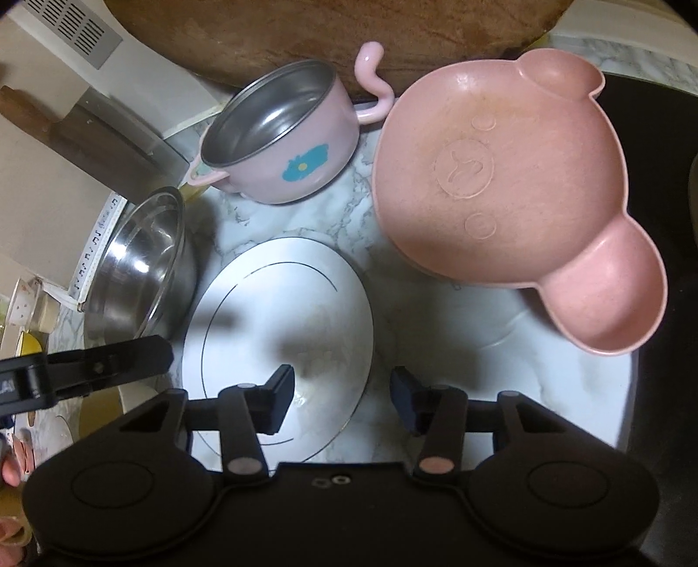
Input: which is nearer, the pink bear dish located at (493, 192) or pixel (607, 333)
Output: pixel (607, 333)
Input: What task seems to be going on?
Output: Handling or tidying dishes on a counter.
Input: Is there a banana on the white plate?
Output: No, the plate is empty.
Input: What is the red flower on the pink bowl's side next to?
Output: The flower is blue, not red; it's near the curly handle.
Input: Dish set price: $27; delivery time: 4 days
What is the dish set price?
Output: $27
